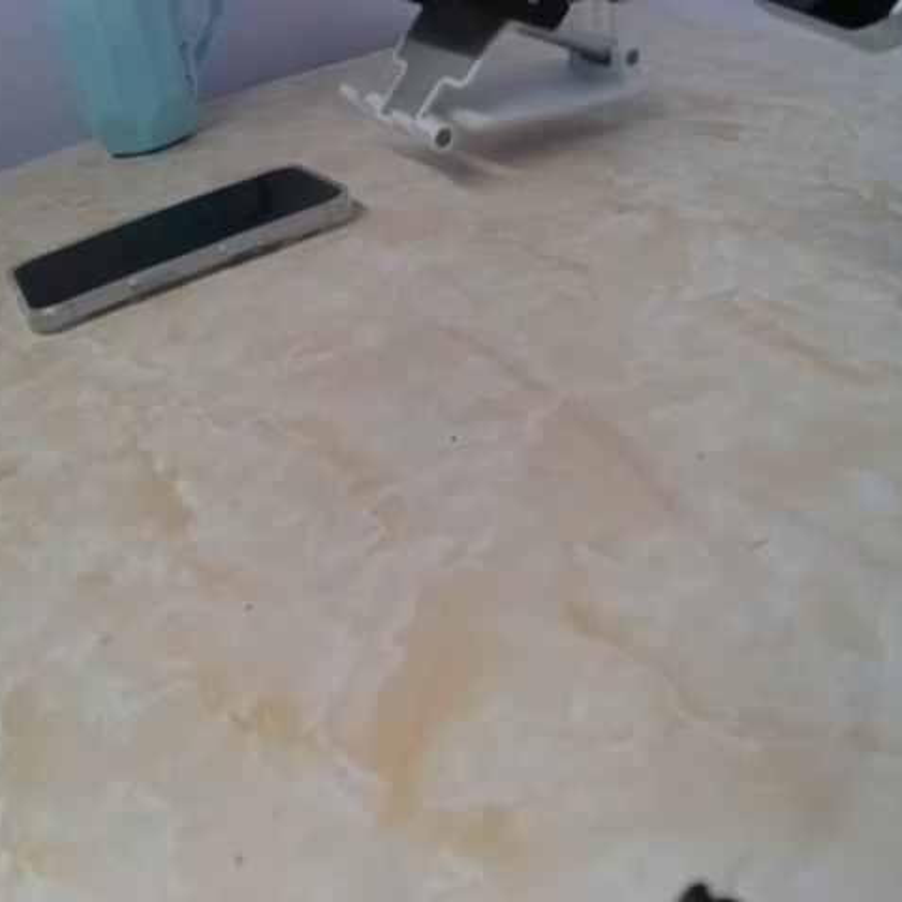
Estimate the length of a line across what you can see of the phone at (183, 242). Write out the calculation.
True size ≈ 14.8 cm
Edge pixels: (20, 305), (336, 184)
Size in pixels = sqrt((336 - 20)^2 + (305 - 184)^2) = 338 px
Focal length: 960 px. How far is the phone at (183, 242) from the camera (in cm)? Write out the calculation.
Distance = focal length * true size / size in pixels = 960 * 14.8 / 338 = 42.0 cm
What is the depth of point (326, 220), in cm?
41.2
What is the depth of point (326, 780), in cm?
18.6
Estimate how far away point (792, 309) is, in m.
0.31
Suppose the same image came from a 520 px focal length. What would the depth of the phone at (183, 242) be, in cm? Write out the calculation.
Distance = focal length * true size / size in pixels = 520 * 14.8 / 338 = 22.8 cm
